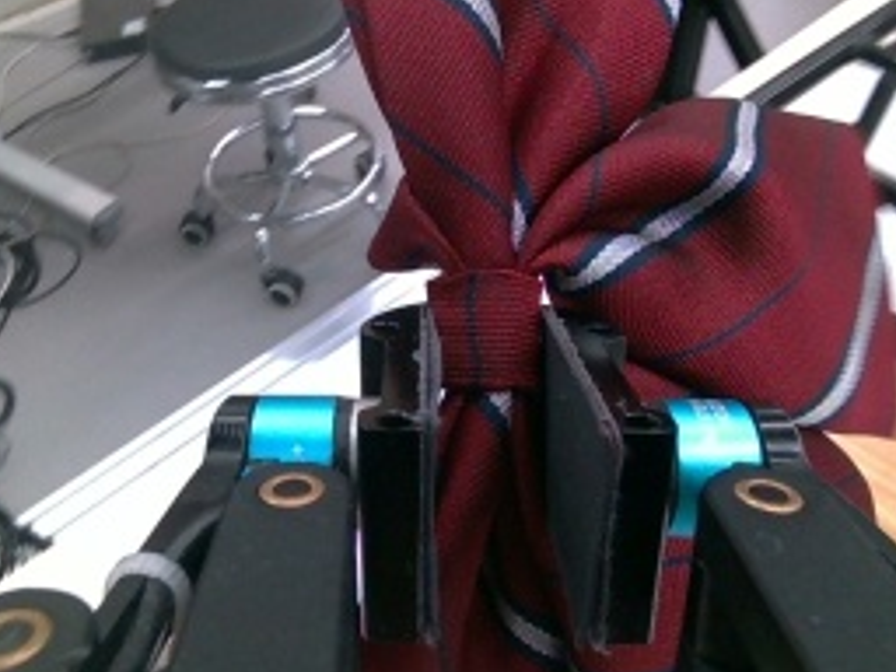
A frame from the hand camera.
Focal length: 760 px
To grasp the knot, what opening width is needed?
Around 1.3 centimetres
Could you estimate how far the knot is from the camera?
Around 9.4 centimetres
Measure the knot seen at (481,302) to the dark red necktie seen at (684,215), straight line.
Around 2.9 centimetres
